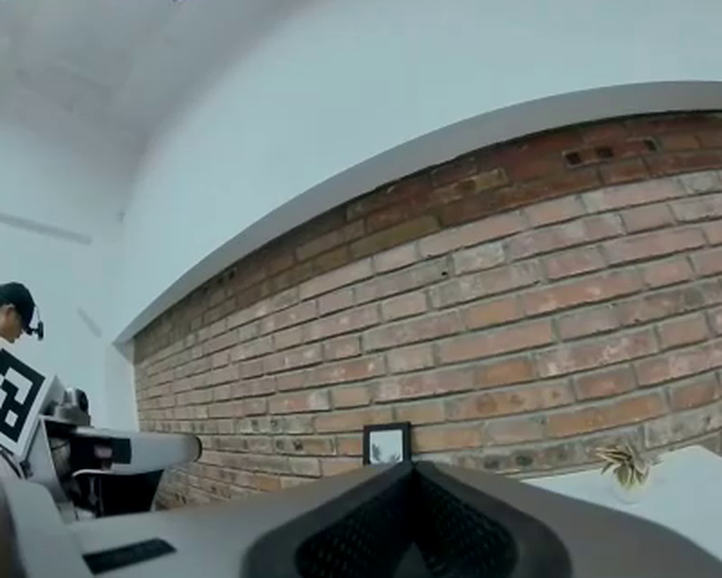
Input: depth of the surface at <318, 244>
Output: 768 mm
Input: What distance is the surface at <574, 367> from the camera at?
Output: 369 mm
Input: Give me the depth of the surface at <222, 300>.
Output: 986 mm
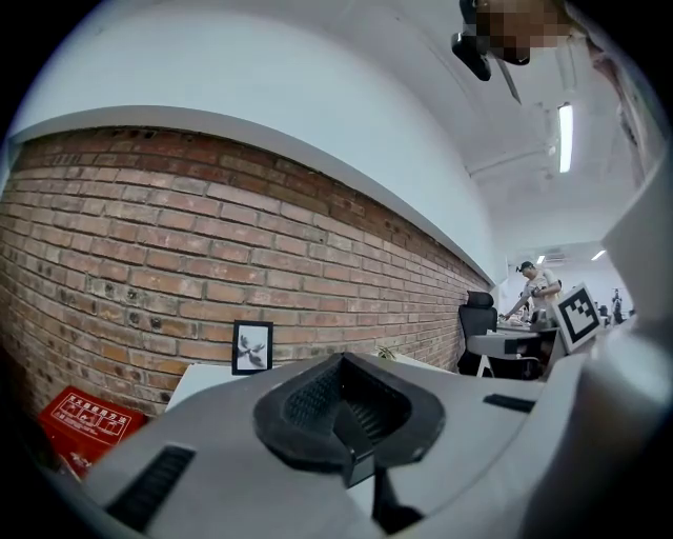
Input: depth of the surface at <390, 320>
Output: 724 mm
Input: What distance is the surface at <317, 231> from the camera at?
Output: 550 mm
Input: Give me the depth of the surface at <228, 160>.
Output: 390 mm
